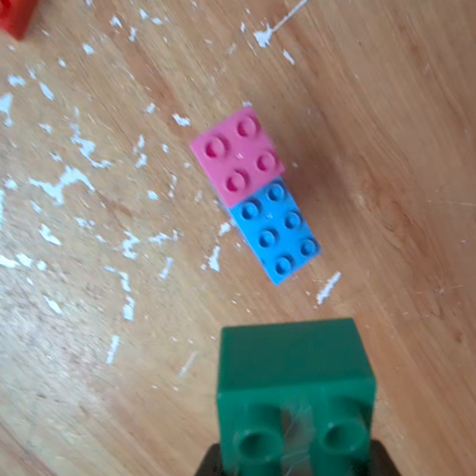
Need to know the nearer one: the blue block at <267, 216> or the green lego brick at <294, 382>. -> The green lego brick
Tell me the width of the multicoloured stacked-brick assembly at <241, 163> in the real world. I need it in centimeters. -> Roughly 3.0 cm
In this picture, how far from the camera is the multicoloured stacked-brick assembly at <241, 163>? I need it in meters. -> Roughly 0.170 m
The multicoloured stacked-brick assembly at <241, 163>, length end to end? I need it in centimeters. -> Roughly 8.0 cm
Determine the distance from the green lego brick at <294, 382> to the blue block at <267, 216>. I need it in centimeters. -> Roughly 12.7 cm
